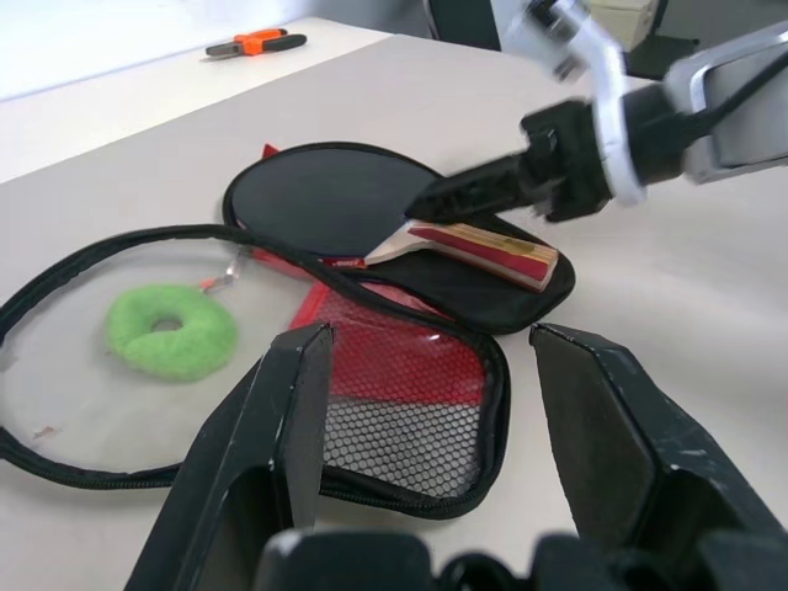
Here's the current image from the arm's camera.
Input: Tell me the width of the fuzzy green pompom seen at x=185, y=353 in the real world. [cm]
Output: 6.9 centimeters
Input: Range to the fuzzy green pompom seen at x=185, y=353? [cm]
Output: 24.9 centimeters
